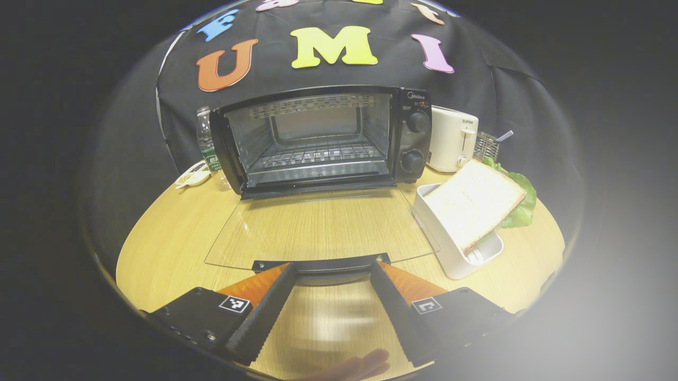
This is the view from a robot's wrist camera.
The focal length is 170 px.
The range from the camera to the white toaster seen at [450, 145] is 0.269 metres.
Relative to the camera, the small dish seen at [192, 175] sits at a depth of 0.375 metres.
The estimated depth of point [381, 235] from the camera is 0.211 metres.
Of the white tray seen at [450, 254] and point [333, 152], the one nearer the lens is the white tray seen at [450, 254].
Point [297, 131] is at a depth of 0.431 metres.
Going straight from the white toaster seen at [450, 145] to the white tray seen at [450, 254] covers 0.248 metres.
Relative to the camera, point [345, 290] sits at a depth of 0.151 metres.
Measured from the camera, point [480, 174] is 0.164 metres away.
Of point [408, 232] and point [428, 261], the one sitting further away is point [408, 232].
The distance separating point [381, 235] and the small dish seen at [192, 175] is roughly 0.545 metres.
